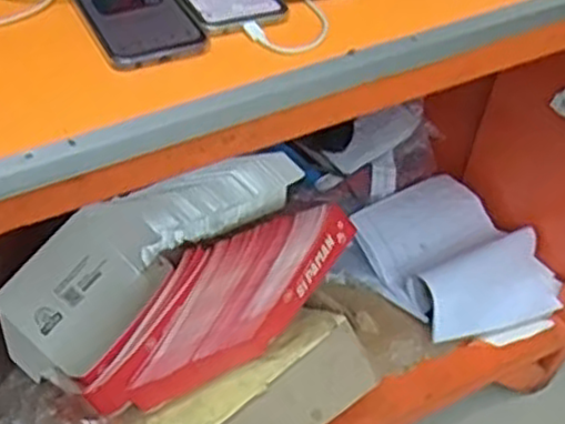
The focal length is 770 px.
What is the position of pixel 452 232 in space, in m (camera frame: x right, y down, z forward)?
(0.288, 0.038, 1.389)

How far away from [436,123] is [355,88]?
95.8 cm

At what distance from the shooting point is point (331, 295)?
124.4 cm

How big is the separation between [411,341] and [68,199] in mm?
859

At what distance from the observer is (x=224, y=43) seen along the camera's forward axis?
62.8 centimetres

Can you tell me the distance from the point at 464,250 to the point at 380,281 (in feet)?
0.600

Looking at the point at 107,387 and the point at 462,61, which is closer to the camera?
the point at 462,61

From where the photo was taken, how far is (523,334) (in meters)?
1.360

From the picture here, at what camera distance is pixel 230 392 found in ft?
3.250

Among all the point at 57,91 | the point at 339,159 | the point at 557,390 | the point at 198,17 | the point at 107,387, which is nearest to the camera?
the point at 57,91

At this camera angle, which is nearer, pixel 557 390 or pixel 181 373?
pixel 181 373

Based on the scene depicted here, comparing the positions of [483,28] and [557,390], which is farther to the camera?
[557,390]

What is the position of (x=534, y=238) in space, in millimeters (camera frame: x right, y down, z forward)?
(437, 50, 1437)

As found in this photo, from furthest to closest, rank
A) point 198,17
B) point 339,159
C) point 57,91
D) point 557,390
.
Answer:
point 557,390, point 339,159, point 198,17, point 57,91

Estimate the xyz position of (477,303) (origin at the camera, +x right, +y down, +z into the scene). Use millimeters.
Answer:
(318, 153, 1322)

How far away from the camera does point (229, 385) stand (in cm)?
100.0

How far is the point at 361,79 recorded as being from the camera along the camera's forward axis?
2.053ft

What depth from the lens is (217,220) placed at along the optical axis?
1148 mm

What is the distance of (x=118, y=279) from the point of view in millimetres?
1061

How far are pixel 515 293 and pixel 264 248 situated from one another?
1.807 feet

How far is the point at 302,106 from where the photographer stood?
2.001 feet

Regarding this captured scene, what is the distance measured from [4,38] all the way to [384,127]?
37.29 inches

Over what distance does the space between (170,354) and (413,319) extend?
1.639 ft
